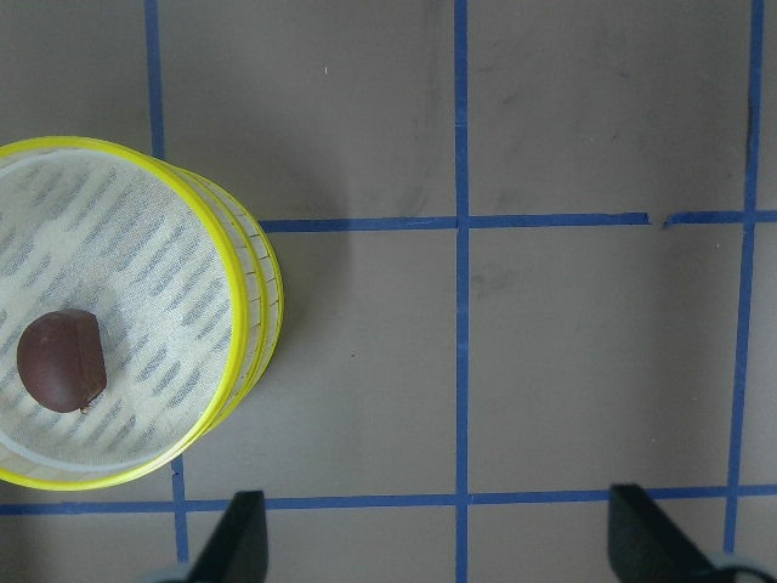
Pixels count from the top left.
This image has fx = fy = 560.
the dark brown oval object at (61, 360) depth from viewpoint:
33.8 cm
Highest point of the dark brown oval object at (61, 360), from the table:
13.0 cm
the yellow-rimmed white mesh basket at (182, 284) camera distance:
37.3 cm
